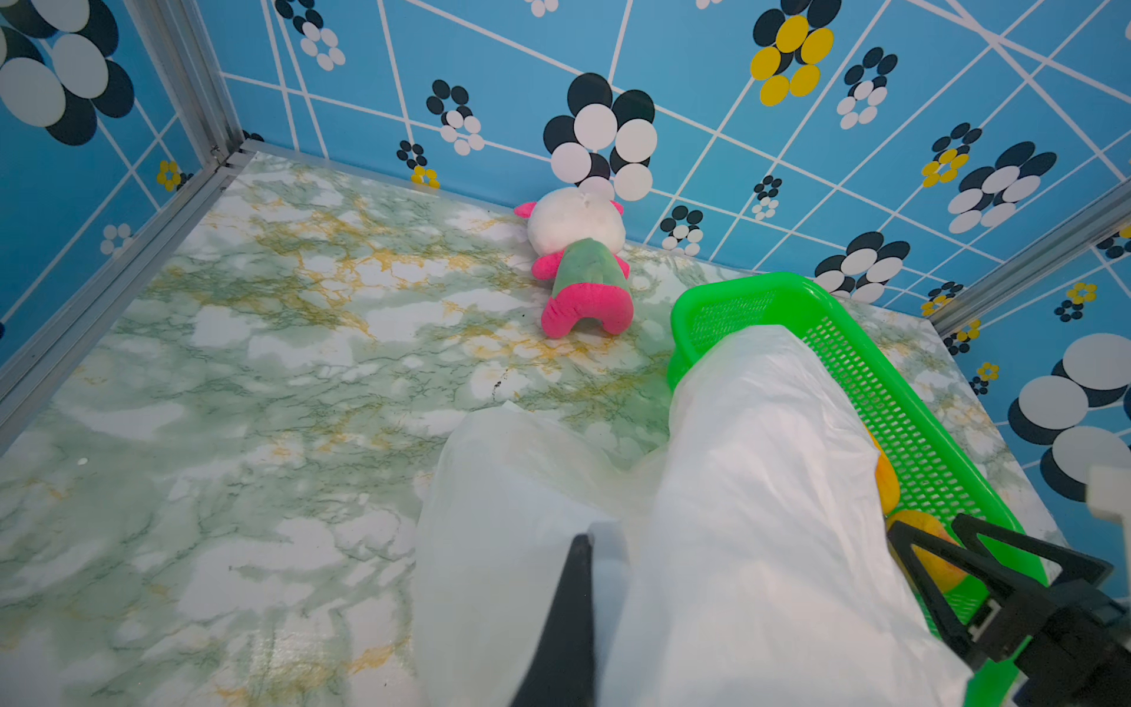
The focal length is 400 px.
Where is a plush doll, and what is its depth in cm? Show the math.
Pixel: (575, 229)
Edge pixels: (566, 188), (582, 318)
Size in the image = √((582 − 566)² + (318 − 188)²) = 131 px
True size ≈ 15.8 cm
Depth = focal length × true size / size in the image = 400 × 15.8 / 131 = 48.2 cm
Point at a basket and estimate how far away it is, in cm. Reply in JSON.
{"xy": [944, 487], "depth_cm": 41.9}
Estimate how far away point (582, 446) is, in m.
0.391
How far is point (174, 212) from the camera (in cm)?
43.6
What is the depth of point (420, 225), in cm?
49.1
